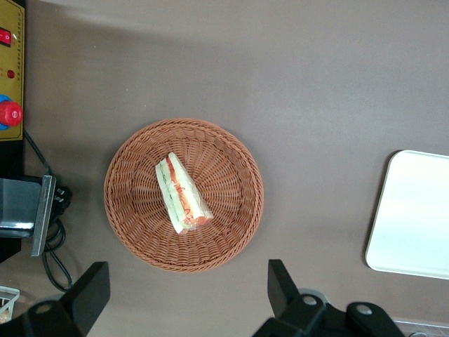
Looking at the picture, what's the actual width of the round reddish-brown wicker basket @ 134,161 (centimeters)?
About 29.3 centimeters across.
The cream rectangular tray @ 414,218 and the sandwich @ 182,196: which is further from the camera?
the cream rectangular tray
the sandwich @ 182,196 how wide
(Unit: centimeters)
It measures about 6.1 centimeters.
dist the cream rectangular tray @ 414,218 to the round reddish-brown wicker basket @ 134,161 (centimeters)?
About 59.0 centimeters apart.
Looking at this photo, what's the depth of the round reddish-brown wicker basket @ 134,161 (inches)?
It's roughly 20.3 inches from the lens.
